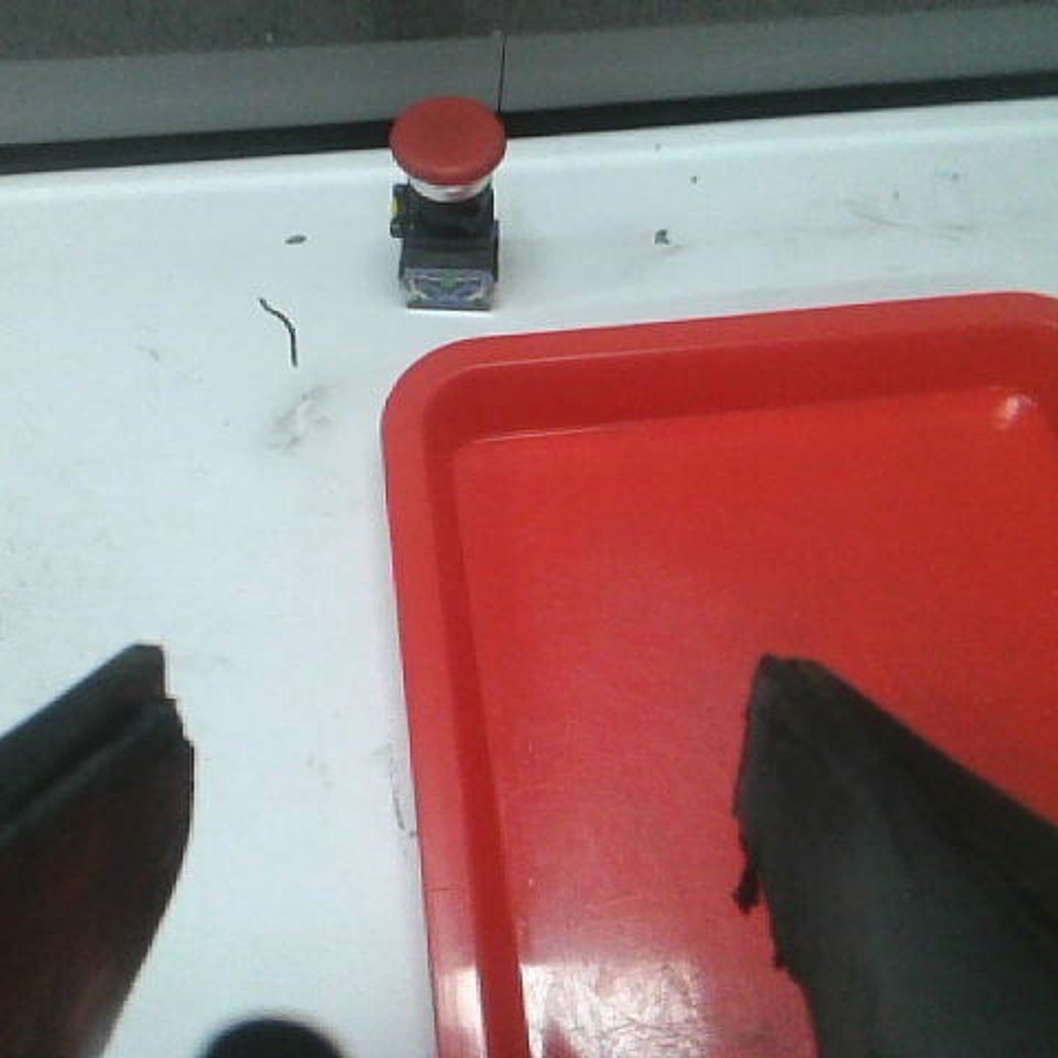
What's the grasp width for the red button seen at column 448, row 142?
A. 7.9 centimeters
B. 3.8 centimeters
B.
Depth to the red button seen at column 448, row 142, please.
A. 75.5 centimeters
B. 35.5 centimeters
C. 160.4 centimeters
B.
